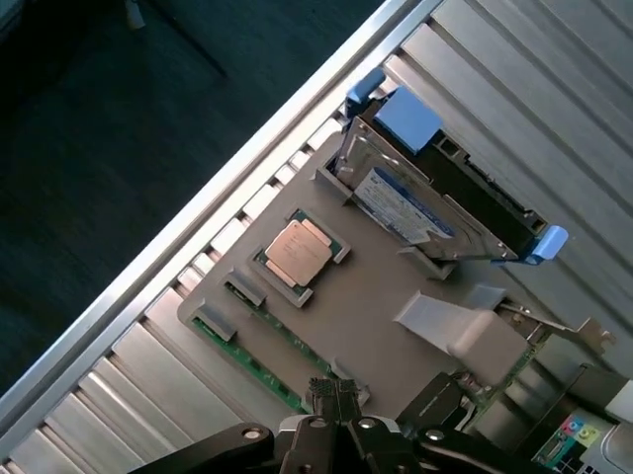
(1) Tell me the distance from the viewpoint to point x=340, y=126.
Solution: 0.337 meters
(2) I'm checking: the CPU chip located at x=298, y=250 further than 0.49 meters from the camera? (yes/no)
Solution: no
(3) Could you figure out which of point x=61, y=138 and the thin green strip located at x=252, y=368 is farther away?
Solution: point x=61, y=138
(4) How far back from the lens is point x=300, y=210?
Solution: 0.314 meters
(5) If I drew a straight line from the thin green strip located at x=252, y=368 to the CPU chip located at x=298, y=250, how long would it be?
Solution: 0.097 meters
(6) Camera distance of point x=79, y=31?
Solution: 1.192 meters
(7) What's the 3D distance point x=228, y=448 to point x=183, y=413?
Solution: 0.266 meters
